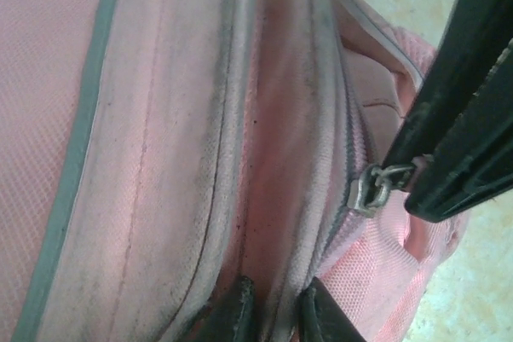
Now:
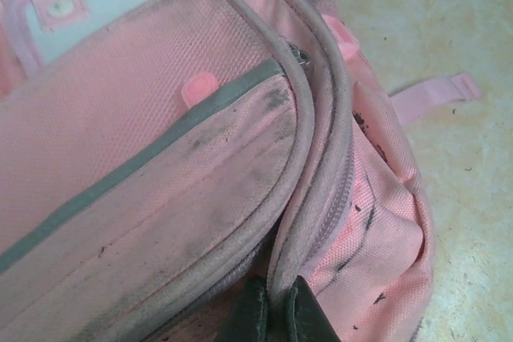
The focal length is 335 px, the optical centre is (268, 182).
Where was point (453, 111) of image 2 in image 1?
hidden
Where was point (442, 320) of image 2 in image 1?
[438, 319]
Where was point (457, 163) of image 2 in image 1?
hidden
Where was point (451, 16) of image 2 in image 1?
[420, 7]
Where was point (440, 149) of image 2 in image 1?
hidden
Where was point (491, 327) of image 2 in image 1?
[481, 318]
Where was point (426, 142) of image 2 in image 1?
hidden
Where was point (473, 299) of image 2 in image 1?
[463, 295]
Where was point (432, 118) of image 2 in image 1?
hidden
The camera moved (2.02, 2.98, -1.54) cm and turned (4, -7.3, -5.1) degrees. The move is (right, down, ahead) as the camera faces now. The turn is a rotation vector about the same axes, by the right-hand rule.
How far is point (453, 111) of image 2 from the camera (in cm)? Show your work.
Match in image 1: hidden, so can't triangulate
Depth by eye: about 27.7 cm
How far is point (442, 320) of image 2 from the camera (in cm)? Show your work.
Match in image 1: (438, 319)
Lens distortion: small
Corrected for the turn = (438, 319) rotated by (-4, 7.3, 5.1) degrees = (487, 378)
Disparity in y = 378 - 320 = 58 px
Pixels from centre = 378 - 182 = 196 px
Depth = (focal length * move down - pixels from centre * move ahead) / disparity = (335 * 2.98 - 196 * (-1.54)) / 58 = (998.3 - (-301.84)) / 58 = 1300.14 / 58 = 22.4 cm
